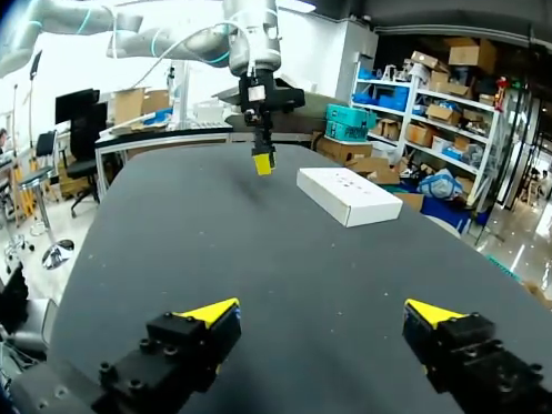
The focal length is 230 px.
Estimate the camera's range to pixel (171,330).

Roughly 6.7 centimetres from the viewpoint.

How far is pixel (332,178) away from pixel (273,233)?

I get 20.7 centimetres.

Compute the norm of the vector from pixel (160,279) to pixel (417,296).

approx 33.1 centimetres

